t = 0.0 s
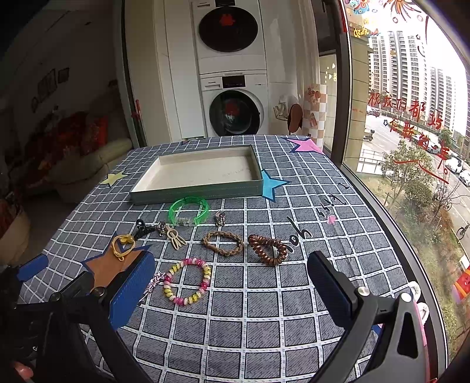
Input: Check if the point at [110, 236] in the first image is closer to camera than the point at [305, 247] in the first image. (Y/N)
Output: N.
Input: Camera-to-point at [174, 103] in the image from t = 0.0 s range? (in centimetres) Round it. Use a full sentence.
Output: The range from the camera to the point at [174, 103] in the image from t = 0.0 s is 146 cm.
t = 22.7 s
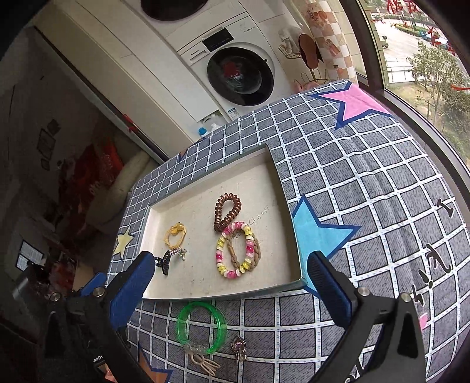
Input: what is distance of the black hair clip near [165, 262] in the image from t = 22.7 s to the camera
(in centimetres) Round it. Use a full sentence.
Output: The camera sees the black hair clip near [165, 262] in the image from t = 22.7 s at a depth of 28 cm.
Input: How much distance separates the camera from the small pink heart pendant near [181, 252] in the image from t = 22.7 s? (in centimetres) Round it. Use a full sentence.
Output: Looking through the camera, the small pink heart pendant near [181, 252] in the image from t = 22.7 s is about 28 cm away.
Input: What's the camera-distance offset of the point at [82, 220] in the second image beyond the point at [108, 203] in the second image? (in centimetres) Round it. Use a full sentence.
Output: The extra depth of the point at [82, 220] in the second image over the point at [108, 203] in the second image is 77 cm.
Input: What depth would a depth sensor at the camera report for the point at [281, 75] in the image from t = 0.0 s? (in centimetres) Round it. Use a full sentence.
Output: The estimated depth of the point at [281, 75] in the image from t = 0.0 s from the camera is 128 cm.
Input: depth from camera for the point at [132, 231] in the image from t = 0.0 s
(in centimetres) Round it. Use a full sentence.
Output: Along the camera's viewing axis, the point at [132, 231] in the image from t = 0.0 s is 31 cm out.
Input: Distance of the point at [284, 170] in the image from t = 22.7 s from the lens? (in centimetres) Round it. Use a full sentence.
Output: The distance between the lens and the point at [284, 170] in the image from t = 22.7 s is 27 cm.
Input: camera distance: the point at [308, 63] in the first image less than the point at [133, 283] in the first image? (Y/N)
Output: N.
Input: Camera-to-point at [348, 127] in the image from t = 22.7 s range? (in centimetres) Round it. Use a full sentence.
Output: From the look of it, the point at [348, 127] in the image from t = 22.7 s is 23 cm from the camera.
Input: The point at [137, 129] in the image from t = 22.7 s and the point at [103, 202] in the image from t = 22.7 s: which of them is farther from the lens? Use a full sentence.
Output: Looking at the point at [137, 129] in the image from t = 22.7 s and the point at [103, 202] in the image from t = 22.7 s, the one further back is the point at [103, 202] in the image from t = 22.7 s.
